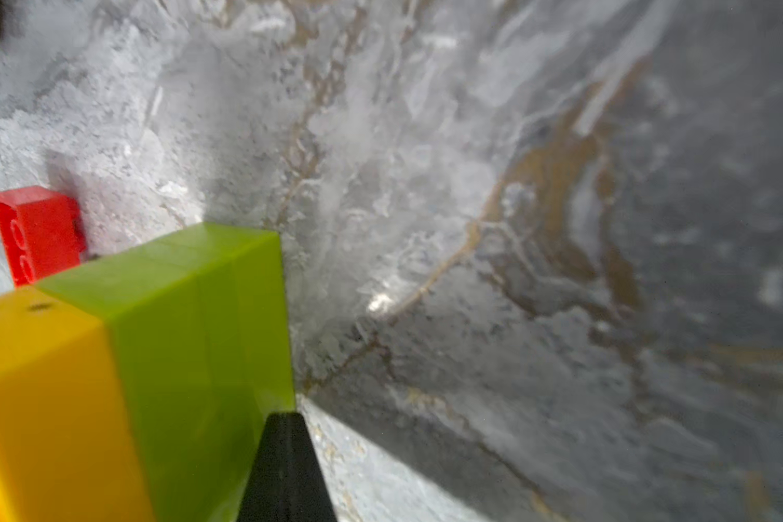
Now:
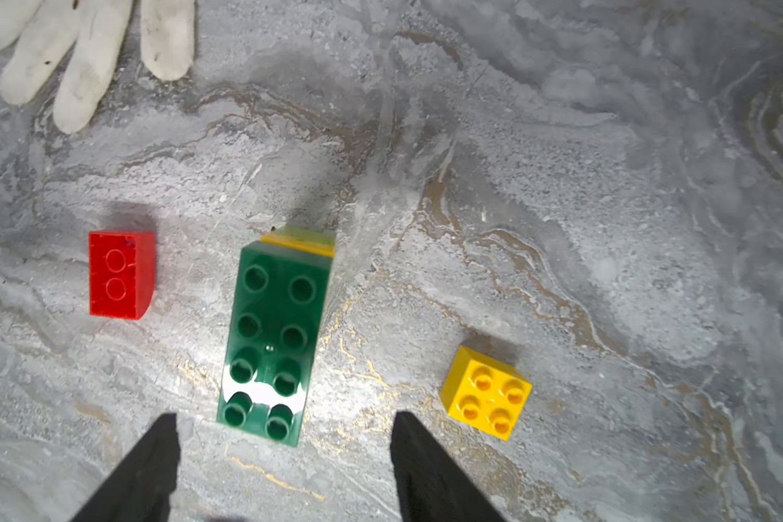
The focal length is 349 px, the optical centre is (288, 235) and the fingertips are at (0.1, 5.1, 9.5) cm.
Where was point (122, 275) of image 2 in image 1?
[27, 253]
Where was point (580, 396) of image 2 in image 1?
out of view
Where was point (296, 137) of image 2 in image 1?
[204, 18]
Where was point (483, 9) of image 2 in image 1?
out of view
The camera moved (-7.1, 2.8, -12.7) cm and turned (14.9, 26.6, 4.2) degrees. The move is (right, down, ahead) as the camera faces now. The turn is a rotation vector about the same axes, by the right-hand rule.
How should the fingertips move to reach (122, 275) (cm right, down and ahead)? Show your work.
Same point in image 1: (27, 253)
Lens distortion: small
Without the rotation = (27, 253) rotated by (-14.9, -26.6, -4.2) degrees = (-457, 455)
Shift in x = -457 - 122 = -579 px
Pixels from centre = -457 - 288 = -745 px
Depth = (focal length · move right - pixels from centre · move ahead) / shift = (349 · (-7.1) - (-745) · (-12.7)) / (-579) = (-2477.9 - 9461.5) / (-579) = -11939.4 / (-579) = 20.6 cm
Right of the camera ≈ -9.8 cm
Down from the camera ≈ 2.2 cm
From the fingertips = (right, down, depth) - fingertips = (-9.8, 2.2, 20.6) - (0.1, 5.1, 9.5) = (-9.9, -2.9, 11.1) cm
Between the fingers? no
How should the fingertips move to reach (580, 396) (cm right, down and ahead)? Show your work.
Same point in image 1: out of view, so can't triangulate
Depth by eye ≈ 19.5 cm
Right of the camera ≈ 16.3 cm
Down from the camera ≈ 8.4 cm
From the fingertips = (right, down, depth) - fingertips = (16.3, 8.4, 19.5) - (0.1, 5.1, 9.5) = (16.2, 3.3, 10.0) cm
Between the fingers? no
